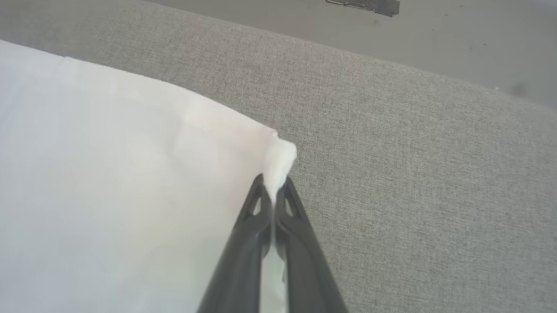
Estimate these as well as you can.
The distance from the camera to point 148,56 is 163 millimeters.
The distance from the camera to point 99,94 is 146 millimeters.
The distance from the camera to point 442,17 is 576 millimeters.
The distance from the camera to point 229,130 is 152 millimeters.
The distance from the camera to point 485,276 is 153 millimeters.
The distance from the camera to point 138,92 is 149 millimeters.
